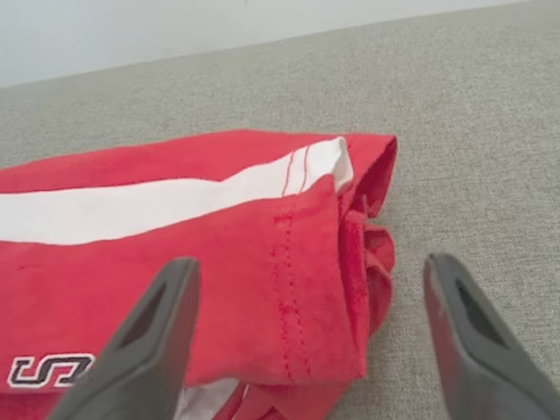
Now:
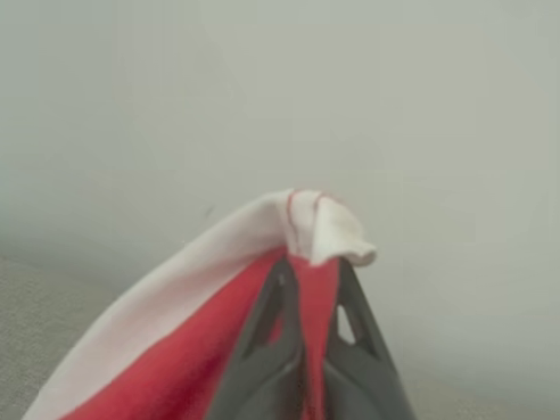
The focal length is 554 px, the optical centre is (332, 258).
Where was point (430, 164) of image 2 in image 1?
out of view
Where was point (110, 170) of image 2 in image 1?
out of view
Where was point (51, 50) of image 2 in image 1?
out of view
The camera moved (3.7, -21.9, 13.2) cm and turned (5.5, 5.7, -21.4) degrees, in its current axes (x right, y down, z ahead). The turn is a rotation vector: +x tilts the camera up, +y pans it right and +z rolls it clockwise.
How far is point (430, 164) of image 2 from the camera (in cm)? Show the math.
Same point in image 1: out of view, so can't triangulate
Estimated depth ≈ 41.5 cm
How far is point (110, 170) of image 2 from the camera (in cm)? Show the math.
Same point in image 1: out of view, so can't triangulate
Estimated depth ≈ 46.8 cm
